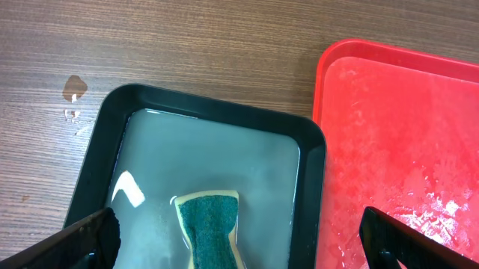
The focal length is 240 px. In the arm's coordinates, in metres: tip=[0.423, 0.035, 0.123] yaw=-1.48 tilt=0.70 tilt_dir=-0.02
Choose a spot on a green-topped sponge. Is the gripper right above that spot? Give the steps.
Green-topped sponge: at (206, 208)
Spot straight below the gripper: (226, 206)
Error right in the image ~ -0.016 m
Error up in the image ~ -0.002 m
Image right, in the arm's axes = (cos(yaw), sin(yaw)) = (cos(-1.48), sin(-1.48)) = (0.091, -0.996)
Image up, in the arm's axes = (-sin(yaw), cos(yaw)) = (0.996, 0.091)
Move = error right * image right + error up * image up = -0.016 * (0.091, -0.996) + (-0.002) * (0.996, 0.091) = (-0.003, 0.016) m
Goal = tip + move = (0.423, 0.035) + (-0.003, 0.016) = (0.420, 0.051) m
Length of the move = sqrt((-0.003)**2 + 0.016**2) = 0.016 m
Lined up (within 0.02 m)? 0.016 < 0.02, so yes
